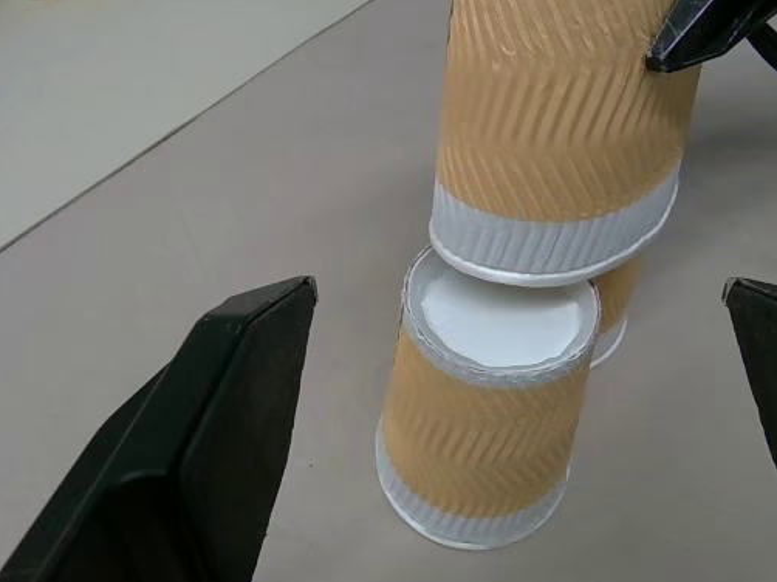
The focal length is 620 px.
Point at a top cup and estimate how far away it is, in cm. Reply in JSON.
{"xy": [562, 138], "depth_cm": 13.2}
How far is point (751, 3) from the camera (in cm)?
12.0
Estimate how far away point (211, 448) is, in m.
0.064
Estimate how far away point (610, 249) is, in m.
0.155
